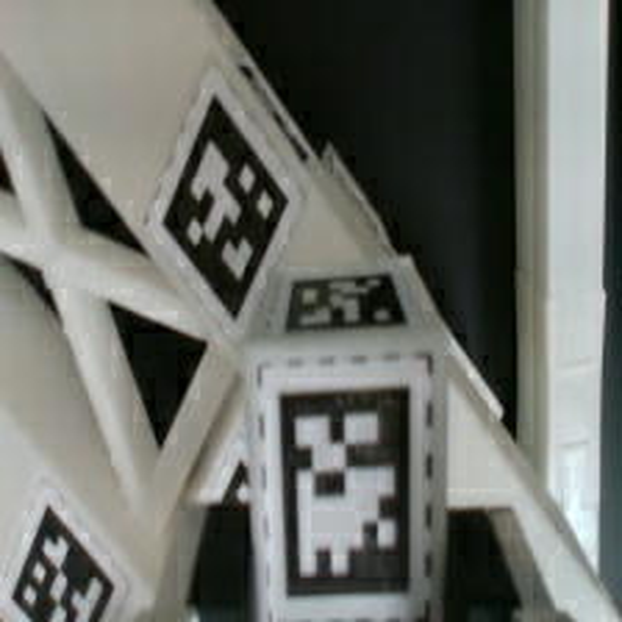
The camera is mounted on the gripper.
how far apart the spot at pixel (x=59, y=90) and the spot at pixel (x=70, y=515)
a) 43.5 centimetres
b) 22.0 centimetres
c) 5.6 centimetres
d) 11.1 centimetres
c
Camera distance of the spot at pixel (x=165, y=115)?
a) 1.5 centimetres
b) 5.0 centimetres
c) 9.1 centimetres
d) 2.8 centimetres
c
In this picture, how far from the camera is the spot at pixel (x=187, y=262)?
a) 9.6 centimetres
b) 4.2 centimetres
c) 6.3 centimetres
a
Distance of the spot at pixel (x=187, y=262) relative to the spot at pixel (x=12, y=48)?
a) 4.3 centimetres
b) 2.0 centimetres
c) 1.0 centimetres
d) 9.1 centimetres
a
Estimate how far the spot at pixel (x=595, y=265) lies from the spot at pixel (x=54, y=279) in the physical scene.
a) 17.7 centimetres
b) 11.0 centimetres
a
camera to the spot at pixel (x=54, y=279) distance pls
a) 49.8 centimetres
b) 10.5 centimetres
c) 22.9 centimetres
b
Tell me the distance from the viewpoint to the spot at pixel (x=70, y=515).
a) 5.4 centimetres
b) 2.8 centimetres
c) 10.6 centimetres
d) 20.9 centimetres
c
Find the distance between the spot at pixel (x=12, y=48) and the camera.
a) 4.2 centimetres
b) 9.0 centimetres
b
